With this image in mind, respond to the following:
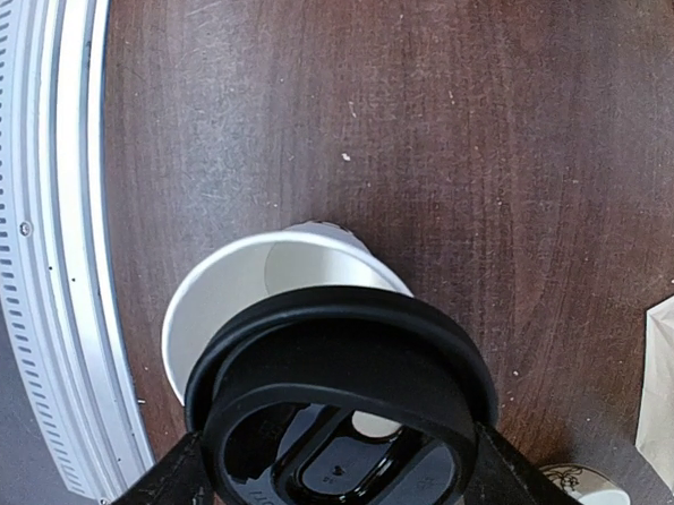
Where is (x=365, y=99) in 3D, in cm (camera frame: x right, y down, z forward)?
(1.6, -8.4, 20.0)

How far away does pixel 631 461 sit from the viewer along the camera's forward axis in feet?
0.854

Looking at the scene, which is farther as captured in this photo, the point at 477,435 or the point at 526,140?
the point at 526,140

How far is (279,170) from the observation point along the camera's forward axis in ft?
0.689

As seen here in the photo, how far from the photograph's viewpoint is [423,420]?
6.8cm

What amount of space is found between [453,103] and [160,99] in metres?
0.172

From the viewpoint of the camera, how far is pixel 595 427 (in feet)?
0.816

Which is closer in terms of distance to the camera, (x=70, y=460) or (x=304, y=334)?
(x=304, y=334)

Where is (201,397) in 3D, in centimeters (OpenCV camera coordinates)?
(-3.4, 3.7, 8.8)

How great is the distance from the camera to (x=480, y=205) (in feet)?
0.693

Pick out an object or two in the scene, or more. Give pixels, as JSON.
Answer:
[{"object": "black plastic lid", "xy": [344, 412]}]

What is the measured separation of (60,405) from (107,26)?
302 millimetres

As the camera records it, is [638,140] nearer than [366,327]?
No

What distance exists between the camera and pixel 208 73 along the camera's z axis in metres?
0.198

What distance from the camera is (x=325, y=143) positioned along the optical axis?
206 millimetres

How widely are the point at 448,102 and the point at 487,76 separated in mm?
30

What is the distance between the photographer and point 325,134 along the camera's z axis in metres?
0.205

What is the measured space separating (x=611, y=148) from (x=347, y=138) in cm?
17.3
